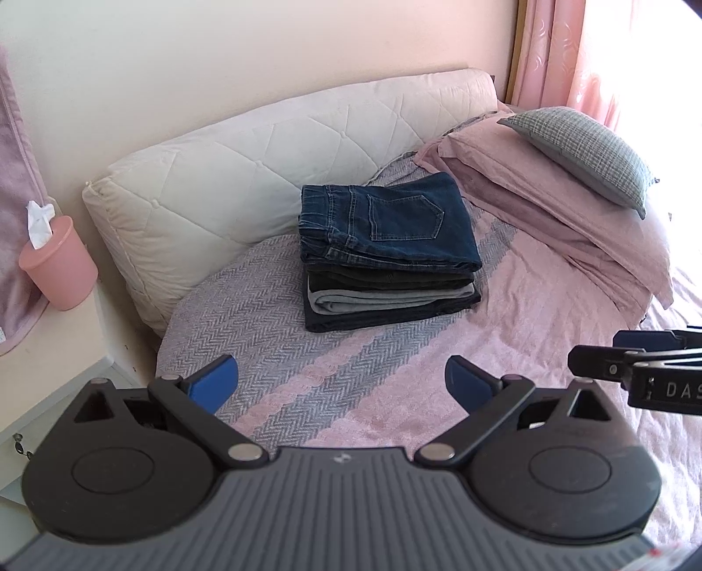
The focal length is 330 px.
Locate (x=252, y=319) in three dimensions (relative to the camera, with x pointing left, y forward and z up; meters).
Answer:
(0.142, 0.507, -0.060)

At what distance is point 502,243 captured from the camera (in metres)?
0.655

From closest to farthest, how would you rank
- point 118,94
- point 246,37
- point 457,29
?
1. point 118,94
2. point 246,37
3. point 457,29

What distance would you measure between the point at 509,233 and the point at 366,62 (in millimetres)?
612

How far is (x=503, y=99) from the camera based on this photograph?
4.801ft

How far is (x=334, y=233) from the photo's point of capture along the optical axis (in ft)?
1.600

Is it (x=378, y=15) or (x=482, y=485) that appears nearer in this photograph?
(x=482, y=485)

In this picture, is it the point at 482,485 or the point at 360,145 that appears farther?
the point at 360,145

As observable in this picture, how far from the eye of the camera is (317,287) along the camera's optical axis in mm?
509

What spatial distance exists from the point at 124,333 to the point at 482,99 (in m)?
1.330

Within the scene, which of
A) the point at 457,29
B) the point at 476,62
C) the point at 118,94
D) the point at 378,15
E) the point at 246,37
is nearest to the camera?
the point at 118,94

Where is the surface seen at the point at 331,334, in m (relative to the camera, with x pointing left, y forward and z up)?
(0.016, 0.498, -0.082)

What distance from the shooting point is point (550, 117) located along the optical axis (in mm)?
623

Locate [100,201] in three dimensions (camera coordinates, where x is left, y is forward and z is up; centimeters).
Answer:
(40.9, 43.7, 13.5)

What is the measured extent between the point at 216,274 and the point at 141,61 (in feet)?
1.465

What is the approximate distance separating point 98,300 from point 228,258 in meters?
0.266

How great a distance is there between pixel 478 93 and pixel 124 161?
115.0 cm

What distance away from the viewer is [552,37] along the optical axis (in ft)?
3.430

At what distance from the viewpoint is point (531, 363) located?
481mm

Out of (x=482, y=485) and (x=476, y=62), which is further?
(x=476, y=62)

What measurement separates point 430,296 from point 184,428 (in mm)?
472

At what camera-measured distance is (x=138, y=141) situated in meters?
0.513

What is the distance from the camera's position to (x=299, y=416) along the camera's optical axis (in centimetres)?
39.9
